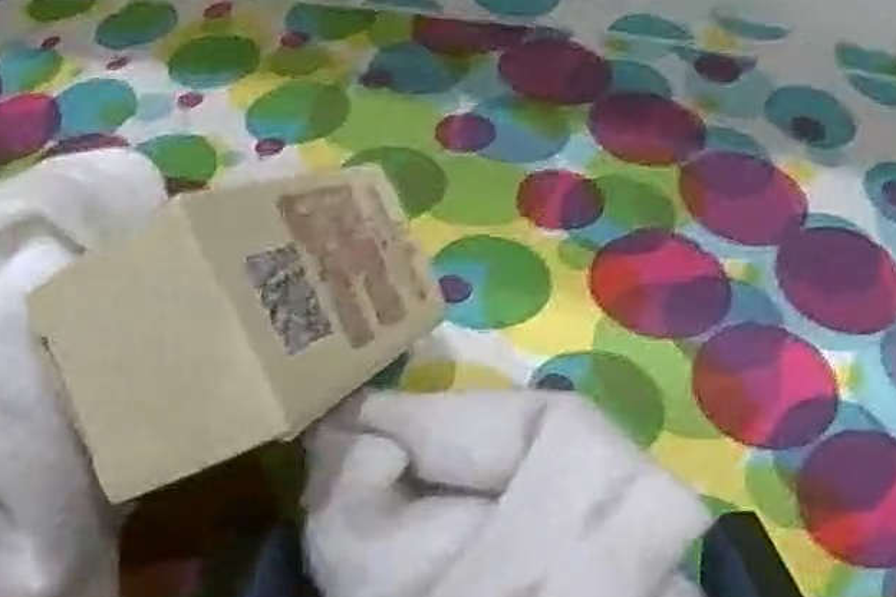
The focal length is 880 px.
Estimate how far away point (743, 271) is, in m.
0.176
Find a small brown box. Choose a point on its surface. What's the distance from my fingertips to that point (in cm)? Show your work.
Where the fingertips would meet: at (504, 532), depth ≈ 12.9 cm
Small brown box: at (206, 337), depth ≈ 9.1 cm
Ahead = object depth − fingertip depth = 9.1 − 12.9 = -3.8 cm
Right of the fingertips ≈ -3.2 cm
Down from the fingertips ≈ -3.1 cm
Total distance = √(ahead² + right² + down²) = √((-3.8)² + (-3.2)² + (-3.1)²) = 5.9 cm
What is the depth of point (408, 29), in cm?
22.7
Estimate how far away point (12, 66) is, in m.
0.215
